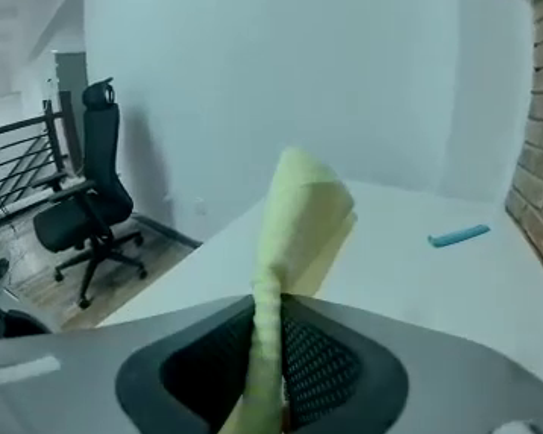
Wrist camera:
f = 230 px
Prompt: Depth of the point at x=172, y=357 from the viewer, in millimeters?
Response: 59 mm.

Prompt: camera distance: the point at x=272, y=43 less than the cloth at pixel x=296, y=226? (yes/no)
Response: No.

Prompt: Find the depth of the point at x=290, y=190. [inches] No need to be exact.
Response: 5 in.

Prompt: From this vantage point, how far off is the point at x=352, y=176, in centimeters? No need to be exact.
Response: 73 cm.

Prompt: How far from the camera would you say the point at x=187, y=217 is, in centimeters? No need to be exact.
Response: 143 cm.

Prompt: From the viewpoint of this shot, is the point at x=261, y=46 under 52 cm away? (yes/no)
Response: No.

